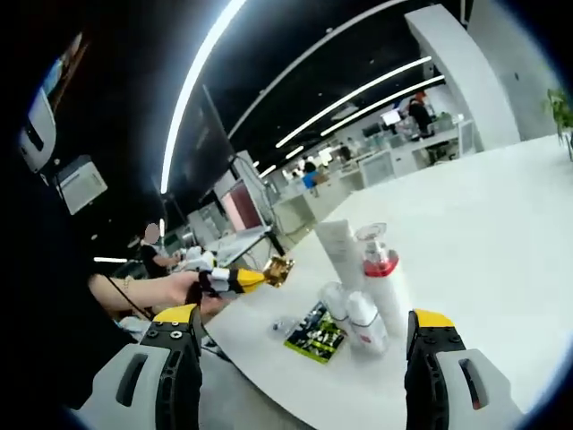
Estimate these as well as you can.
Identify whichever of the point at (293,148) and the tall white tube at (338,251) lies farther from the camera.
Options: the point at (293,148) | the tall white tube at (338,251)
the point at (293,148)
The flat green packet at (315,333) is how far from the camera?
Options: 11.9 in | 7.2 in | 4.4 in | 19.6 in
11.9 in
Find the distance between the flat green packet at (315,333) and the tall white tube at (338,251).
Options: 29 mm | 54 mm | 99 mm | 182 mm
182 mm
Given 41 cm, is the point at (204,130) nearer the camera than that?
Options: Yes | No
No
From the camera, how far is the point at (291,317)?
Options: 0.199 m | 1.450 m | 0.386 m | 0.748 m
0.386 m
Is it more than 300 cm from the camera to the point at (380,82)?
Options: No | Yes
Yes
